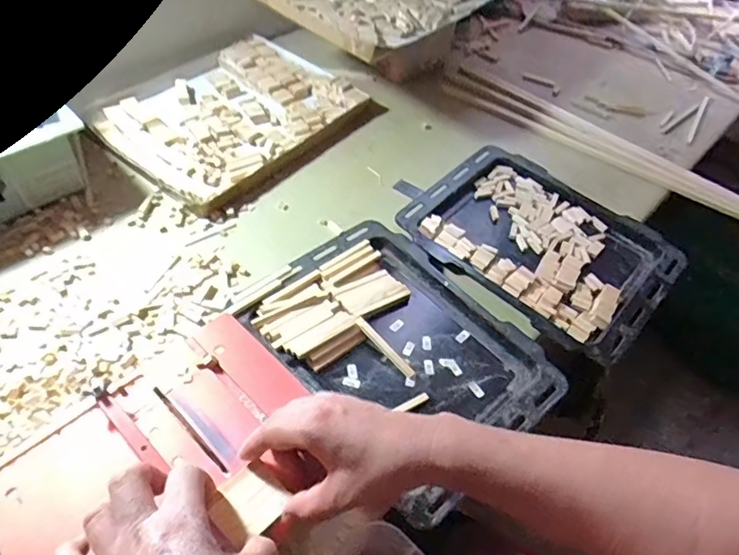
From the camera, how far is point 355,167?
864 mm

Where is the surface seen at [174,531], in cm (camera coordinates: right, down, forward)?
(-11.7, 15.3, 31.5)

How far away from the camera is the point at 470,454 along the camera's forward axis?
1.131 ft

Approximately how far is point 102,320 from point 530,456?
0.52 m

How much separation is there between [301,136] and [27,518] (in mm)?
660

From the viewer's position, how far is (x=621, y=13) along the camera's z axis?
4.217ft

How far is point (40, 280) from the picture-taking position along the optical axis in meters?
0.66

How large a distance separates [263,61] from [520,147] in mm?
516

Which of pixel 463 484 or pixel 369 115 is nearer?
pixel 463 484

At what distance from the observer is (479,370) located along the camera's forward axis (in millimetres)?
626

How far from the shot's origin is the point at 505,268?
28.16 inches

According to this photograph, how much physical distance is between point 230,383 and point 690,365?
1320 millimetres

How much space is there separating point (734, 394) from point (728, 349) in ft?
0.38

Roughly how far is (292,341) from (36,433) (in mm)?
275

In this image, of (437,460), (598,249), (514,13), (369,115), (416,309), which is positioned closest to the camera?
(437,460)

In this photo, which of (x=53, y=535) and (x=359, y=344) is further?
(x=359, y=344)

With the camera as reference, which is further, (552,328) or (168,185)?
(168,185)

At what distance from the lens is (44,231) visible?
0.71m

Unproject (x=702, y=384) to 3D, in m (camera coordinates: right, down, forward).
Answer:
(0.863, 0.277, 1.355)

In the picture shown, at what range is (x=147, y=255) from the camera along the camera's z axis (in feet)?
2.32

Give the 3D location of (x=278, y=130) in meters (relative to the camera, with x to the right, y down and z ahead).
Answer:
(-0.156, -0.251, 0.895)

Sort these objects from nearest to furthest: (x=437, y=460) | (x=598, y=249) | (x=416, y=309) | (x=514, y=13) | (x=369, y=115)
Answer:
(x=437, y=460) → (x=416, y=309) → (x=598, y=249) → (x=369, y=115) → (x=514, y=13)

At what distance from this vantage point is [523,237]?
2.494 ft
